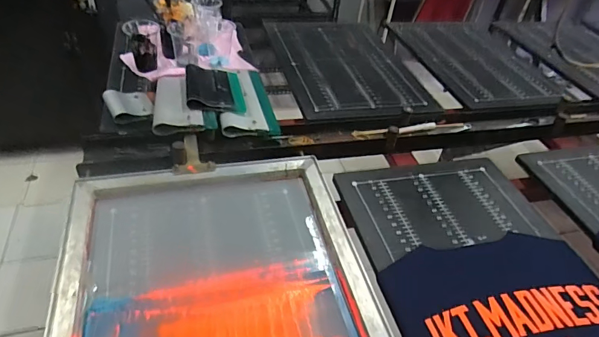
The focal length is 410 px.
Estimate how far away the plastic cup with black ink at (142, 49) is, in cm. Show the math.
Edge pixels: (141, 19), (141, 72)
Physical size ~ 13.9 cm
Size in the image = 72 - 19 = 53 px
Depth = focal length * physical size / size in the image = 410 * 13.9 / 53 = 107.5 cm
